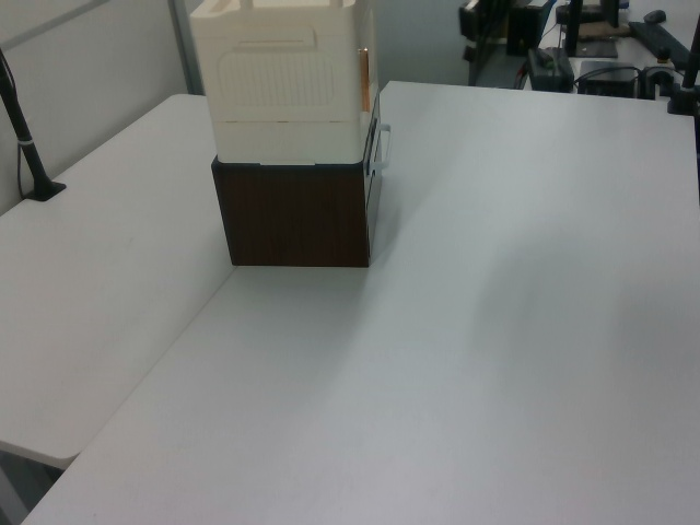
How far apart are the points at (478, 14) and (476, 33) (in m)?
0.03
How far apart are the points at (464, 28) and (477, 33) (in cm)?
2.2
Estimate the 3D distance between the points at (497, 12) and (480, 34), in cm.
4.1
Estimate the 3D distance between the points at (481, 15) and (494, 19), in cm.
3.5
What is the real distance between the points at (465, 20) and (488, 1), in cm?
4.4
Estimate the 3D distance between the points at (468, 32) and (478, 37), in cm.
2.0
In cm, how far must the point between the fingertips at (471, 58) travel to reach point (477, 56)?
0.9
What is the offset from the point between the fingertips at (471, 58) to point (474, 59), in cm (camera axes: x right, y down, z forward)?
0.1, 0.7, -1.6
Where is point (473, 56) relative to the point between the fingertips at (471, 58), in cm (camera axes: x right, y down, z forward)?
-0.1, 0.2, -1.7
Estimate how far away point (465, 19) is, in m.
1.02
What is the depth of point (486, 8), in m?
1.02
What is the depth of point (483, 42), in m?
1.09
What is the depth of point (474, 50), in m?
1.08
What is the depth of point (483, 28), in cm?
104.9
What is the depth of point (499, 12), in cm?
105.4
